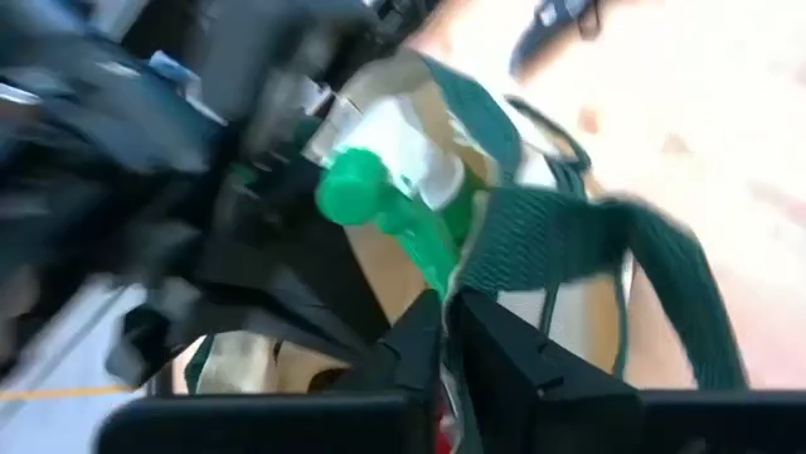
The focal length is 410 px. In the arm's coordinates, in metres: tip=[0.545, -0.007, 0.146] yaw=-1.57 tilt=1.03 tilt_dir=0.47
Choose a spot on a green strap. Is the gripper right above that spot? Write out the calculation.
Green strap: at (568, 233)
Spot straight below the gripper: (592, 377)
Gap right in the picture ≈ 0.032 m (measured parallel to the ground, though from here the point appears left of the landing spot)
Gap up in the picture ≈ 0.016 m
Picture right, in the arm's axes = (cos(yaw), sin(yaw)) = (cos(-1.57), sin(-1.57)) = (0.001, -1.000)
Picture up, in the arm's axes = (-sin(yaw), cos(yaw)) = (1.000, 0.001)
Move = gap right × picture right + gap up × picture up = 0.032 × (0.001, -1.000) + 0.016 × (1.000, 0.001) = (0.016, -0.032) m
Target = tip + move = (0.545, -0.007) + (0.016, -0.032) = (0.561, -0.039) m
Distance to move = √(0.016² + (-0.032)²) = 0.036 m
Lined up (within 0.02 m)? 0.036 ≥ 0.02, so no
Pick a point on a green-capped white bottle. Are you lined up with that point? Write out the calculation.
Green-capped white bottle: at (377, 189)
Spot straight below the gripper: (592, 377)
Gap right in the picture ≈ 0.003 m
Gap up in the picture ≈ 0.017 m
Picture right, in the arm's axes = (cos(yaw), sin(yaw)) = (cos(-1.57), sin(-1.57)) = (0.001, -1.000)
Picture up, in the arm's axes = (-sin(yaw), cos(yaw)) = (1.000, 0.001)
Move = gap right × picture right + gap up × picture up = 0.003 × (0.001, -1.000) + 0.017 × (1.000, 0.001) = (0.017, -0.003) m
Target = tip + move = (0.545, -0.007) + (0.017, -0.003) = (0.562, -0.010) m
Distance to move = √(0.017² + (-0.003)²) = 0.017 m
Lined up (within 0.02 m)? 0.017 < 0.02, so yes
